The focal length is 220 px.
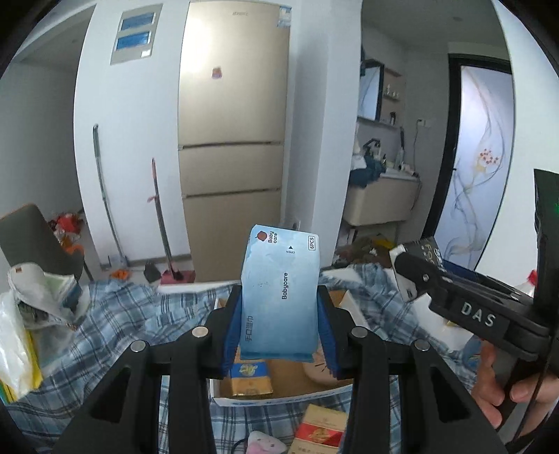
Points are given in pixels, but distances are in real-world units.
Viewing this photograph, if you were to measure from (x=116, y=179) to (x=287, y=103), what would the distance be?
1398mm

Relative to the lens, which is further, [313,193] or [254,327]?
[313,193]

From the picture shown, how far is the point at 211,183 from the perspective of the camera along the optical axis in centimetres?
100.4

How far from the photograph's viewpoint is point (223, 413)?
0.203 m

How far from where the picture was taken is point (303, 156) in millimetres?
1402

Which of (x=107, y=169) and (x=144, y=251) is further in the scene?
(x=144, y=251)

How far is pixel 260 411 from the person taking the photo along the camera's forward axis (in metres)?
0.216

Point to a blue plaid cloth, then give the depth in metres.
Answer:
(115, 314), 0.286 metres

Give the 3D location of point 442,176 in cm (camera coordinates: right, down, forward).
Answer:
(147.3, -53.4, 147.7)

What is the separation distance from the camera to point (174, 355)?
0.057 m

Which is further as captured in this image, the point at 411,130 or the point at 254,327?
the point at 411,130

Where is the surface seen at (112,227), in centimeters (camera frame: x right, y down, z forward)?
(-131.8, -6.4, 132.0)

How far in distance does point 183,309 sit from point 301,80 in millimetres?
1557

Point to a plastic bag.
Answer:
(21, 325)

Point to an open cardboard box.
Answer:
(280, 396)

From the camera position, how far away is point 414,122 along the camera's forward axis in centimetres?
159.7

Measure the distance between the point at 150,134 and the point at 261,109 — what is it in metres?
0.833

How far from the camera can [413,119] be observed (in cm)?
160.5

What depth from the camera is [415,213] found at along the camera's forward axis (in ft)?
6.049

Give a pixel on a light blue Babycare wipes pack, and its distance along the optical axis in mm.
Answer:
[281, 293], 113 mm

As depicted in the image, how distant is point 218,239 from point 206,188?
0.299 m
